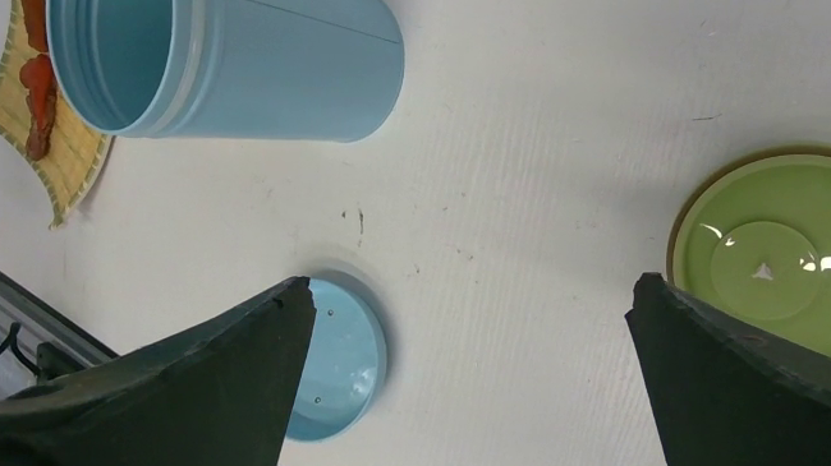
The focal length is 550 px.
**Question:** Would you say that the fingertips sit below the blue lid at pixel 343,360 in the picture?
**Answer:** no

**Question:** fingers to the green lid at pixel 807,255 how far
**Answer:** roughly 18.0 cm

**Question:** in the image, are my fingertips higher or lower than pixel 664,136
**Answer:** lower

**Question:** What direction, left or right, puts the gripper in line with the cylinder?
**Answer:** left

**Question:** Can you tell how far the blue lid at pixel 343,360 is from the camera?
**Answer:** roughly 39.7 cm

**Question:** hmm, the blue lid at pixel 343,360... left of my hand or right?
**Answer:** left

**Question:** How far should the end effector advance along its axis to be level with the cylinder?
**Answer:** roughly 13.5 cm

